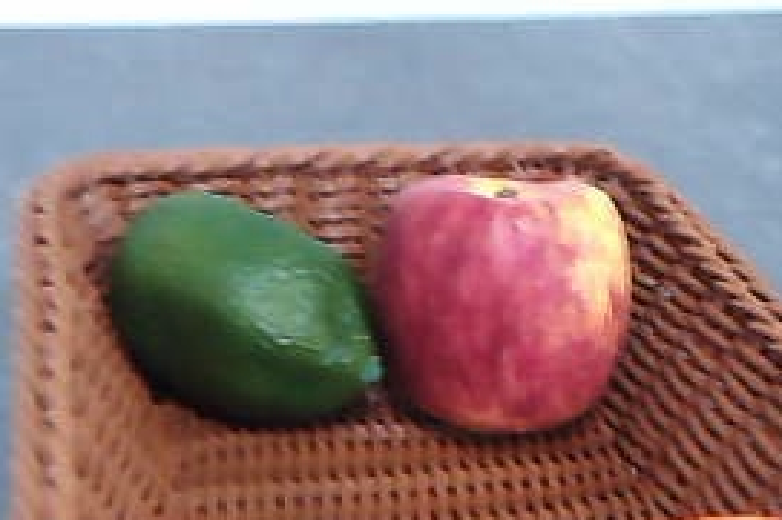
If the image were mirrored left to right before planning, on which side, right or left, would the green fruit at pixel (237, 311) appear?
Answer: right
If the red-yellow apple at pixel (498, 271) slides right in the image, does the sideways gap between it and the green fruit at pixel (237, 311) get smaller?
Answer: no
